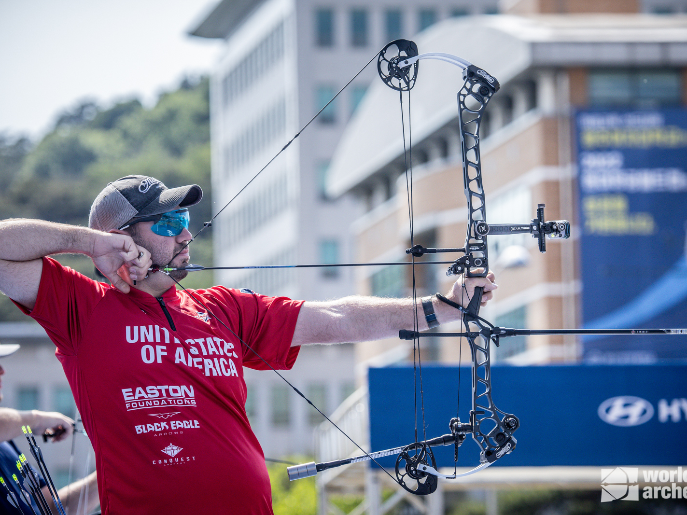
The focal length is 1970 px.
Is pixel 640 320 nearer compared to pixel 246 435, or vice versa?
pixel 246 435

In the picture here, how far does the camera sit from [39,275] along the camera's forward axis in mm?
7200

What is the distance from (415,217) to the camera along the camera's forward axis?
170 feet

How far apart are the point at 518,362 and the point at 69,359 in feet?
116

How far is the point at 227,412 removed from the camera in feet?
24.3

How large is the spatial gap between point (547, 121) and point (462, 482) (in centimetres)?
2443

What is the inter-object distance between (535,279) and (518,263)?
1840 cm

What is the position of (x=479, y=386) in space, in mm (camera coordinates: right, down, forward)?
(1184, 1129, 17222)

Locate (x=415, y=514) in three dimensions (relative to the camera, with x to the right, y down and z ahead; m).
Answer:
(1.56, 5.53, 42.38)

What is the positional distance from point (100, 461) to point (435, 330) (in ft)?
116

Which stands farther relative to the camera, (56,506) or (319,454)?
(319,454)

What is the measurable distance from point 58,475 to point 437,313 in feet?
202

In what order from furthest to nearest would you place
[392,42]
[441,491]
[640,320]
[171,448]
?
[640,320]
[441,491]
[392,42]
[171,448]

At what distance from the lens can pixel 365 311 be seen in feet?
26.7

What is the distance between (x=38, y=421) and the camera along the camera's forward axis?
9.12 meters

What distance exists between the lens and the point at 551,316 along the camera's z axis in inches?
1653

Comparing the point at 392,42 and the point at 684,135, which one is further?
the point at 684,135

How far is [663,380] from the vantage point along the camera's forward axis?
1660cm

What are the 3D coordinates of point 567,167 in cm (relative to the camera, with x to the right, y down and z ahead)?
(480, -192, 4226)

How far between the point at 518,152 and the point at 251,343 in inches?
1437

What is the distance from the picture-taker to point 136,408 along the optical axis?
7.10 metres

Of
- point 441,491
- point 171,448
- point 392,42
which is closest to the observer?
point 171,448

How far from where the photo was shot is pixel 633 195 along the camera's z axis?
4168cm
